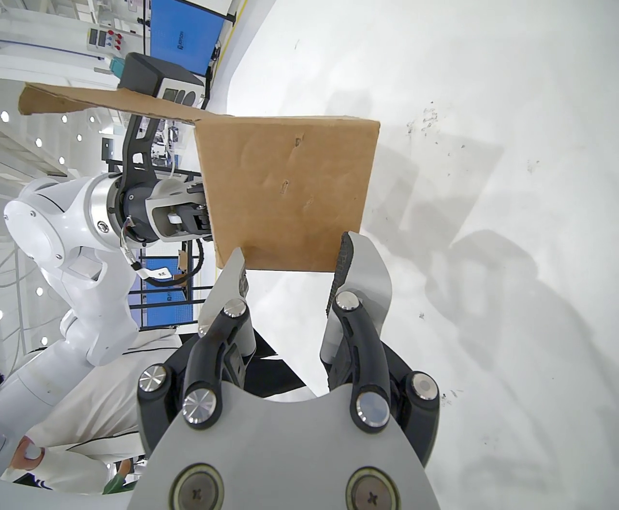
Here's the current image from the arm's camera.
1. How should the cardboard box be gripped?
Hold it gently but firmly by its sides so the cardboard doesn't get crushed.
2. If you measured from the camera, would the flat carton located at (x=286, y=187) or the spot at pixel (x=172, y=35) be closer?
the flat carton located at (x=286, y=187)
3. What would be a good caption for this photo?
Robot gripper reaching for a cardboard box
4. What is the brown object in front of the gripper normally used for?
Packing, storing or shipping items
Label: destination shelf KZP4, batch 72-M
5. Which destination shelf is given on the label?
KZP4
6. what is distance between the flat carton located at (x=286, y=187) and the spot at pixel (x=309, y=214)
about 1.7 cm
